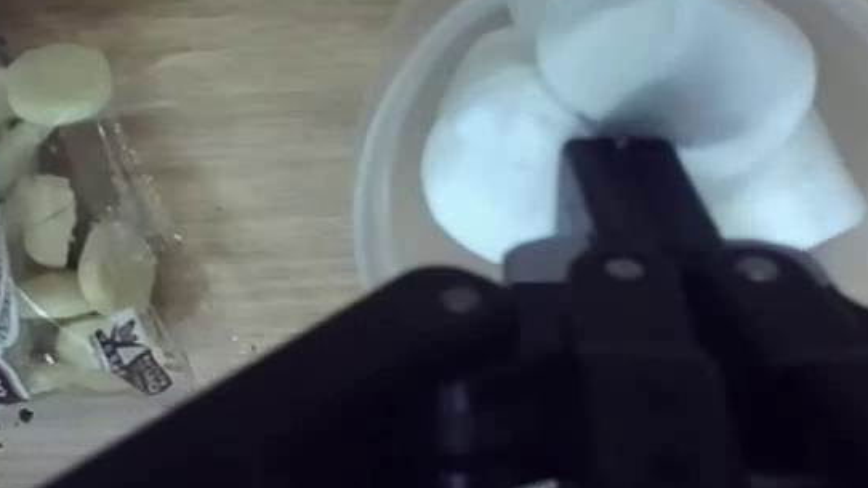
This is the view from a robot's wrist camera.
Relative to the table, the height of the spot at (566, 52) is 0.06 meters.
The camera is 0.22 meters above the table.
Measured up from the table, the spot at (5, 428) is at 0.00 meters.
